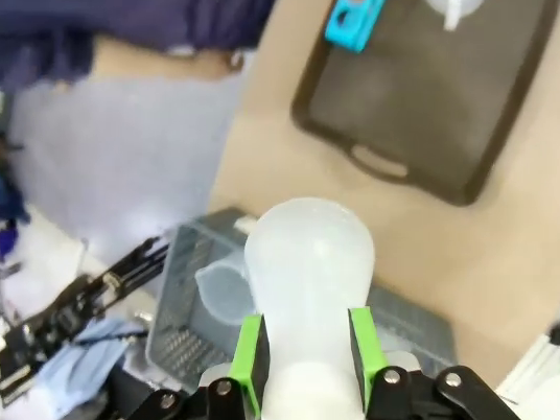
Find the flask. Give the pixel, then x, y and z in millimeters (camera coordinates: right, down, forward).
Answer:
(308, 261), at (14, 25, 181)

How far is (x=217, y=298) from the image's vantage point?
0.561 metres

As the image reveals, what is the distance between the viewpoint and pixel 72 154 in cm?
201.9

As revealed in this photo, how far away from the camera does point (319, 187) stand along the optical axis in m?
0.567

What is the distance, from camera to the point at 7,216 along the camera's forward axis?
2.274 meters

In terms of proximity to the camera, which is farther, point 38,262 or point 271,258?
point 38,262

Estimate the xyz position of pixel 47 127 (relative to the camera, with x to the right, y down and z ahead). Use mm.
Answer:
(-1470, -540, 2063)

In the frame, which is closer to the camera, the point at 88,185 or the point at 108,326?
the point at 108,326

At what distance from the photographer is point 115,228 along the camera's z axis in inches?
79.76

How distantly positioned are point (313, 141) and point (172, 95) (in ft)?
4.349

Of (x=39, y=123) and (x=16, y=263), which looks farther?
(x=16, y=263)

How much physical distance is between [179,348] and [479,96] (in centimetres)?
66.1

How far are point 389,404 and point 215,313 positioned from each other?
0.490m

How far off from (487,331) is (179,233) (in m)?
0.499

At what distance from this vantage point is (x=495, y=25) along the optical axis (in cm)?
41.0

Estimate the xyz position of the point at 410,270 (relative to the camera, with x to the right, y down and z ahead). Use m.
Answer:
(0.197, 0.089, 0.546)

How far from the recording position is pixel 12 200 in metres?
2.269

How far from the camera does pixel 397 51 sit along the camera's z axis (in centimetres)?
47.1
